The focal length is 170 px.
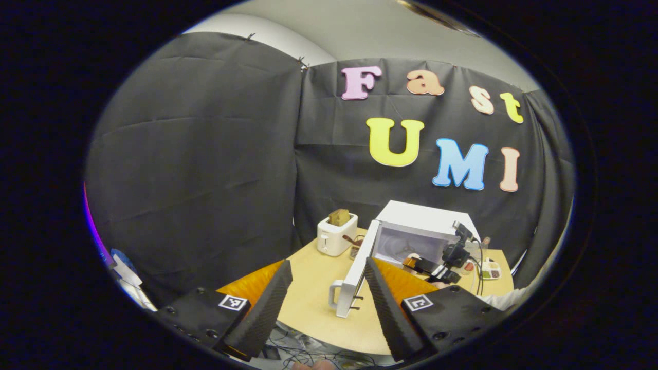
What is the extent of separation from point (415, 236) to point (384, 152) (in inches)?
22.11

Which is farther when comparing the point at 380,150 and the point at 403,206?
the point at 380,150

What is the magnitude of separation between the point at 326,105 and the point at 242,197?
32.91 inches

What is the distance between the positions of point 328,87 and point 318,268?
122.9 centimetres

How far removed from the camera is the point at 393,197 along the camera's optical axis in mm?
917

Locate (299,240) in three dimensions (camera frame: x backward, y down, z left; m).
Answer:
(-1.222, 0.471, 0.241)

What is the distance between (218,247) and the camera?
65.5 cm

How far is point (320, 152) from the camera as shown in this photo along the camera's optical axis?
1024mm

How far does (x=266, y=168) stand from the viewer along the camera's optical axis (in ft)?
2.906

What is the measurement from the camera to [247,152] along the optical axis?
77.0 centimetres

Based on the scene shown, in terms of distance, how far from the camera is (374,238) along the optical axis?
18.37 inches

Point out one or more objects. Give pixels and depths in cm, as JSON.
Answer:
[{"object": "desk", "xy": [308, 303], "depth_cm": 41.8}]

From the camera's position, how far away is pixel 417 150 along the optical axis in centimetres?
81.5

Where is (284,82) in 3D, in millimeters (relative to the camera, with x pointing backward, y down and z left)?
(-864, -811, 311)

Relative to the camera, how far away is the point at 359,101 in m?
0.889

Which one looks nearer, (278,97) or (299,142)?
(278,97)

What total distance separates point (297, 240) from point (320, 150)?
0.782 m

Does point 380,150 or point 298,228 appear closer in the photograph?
point 380,150
